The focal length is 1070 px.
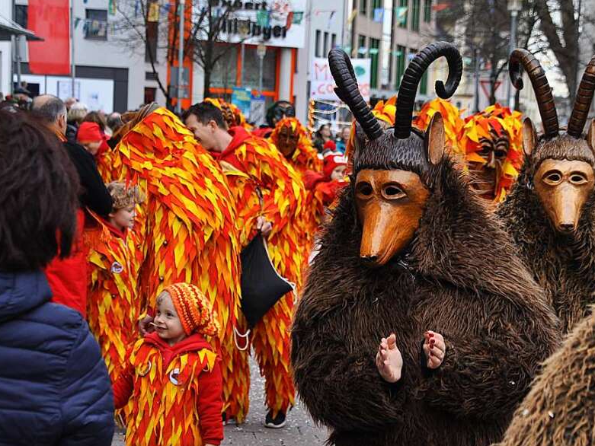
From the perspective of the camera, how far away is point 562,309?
15.4 feet

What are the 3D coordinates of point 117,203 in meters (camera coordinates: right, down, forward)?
(-0.92, -0.10, 5.50)

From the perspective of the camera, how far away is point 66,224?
235cm

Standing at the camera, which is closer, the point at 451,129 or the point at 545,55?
the point at 451,129

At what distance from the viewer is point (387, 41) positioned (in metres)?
65.3

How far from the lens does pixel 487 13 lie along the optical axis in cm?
2750

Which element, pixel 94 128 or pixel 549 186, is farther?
pixel 94 128

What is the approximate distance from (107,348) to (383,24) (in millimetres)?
58800

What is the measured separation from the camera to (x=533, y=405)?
2.21 meters

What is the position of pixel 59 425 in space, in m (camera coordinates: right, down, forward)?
(-0.50, 0.43, 2.27)

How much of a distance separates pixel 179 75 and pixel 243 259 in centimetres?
1923

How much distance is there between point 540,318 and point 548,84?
6.02 feet

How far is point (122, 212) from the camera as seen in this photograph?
18.1 ft

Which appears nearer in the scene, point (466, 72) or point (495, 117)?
point (495, 117)

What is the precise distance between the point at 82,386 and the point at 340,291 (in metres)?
1.53

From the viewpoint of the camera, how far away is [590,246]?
4775 mm

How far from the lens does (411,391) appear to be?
356cm

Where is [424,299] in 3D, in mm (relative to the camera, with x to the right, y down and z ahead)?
(433, 261, 3634)

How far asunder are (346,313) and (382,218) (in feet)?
1.16

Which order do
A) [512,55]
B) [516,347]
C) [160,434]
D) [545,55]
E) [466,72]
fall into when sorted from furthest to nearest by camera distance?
[466,72] > [545,55] > [512,55] > [160,434] > [516,347]

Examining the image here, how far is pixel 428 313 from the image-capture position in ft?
11.8

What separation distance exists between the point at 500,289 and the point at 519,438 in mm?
1457

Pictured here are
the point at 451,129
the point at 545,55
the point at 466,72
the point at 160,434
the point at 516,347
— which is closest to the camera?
the point at 516,347
